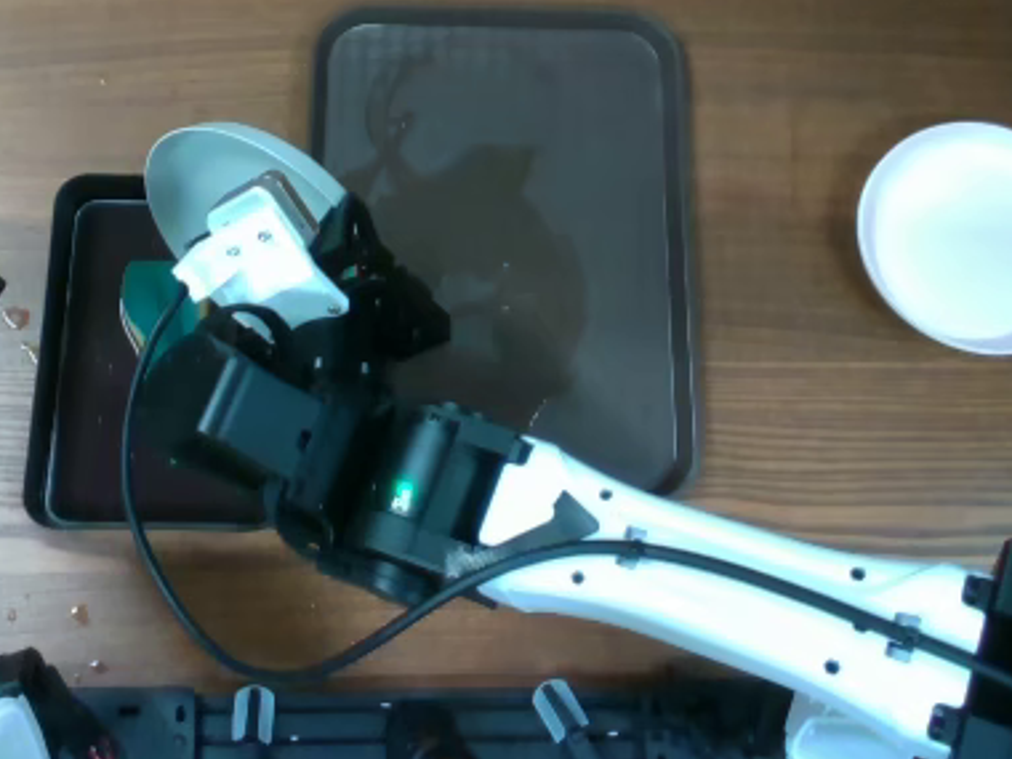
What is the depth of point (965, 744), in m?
0.395
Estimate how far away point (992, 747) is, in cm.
39.3
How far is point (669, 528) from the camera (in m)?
0.461
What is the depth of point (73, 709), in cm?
73.6
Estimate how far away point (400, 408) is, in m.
0.528
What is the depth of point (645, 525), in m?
0.463
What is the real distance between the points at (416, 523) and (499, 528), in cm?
3.4
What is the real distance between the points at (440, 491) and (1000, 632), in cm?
22.1
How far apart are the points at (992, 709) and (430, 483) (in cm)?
22.6
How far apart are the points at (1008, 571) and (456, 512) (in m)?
0.197
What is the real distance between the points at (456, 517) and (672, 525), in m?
0.084
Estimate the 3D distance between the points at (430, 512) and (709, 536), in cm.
11.0
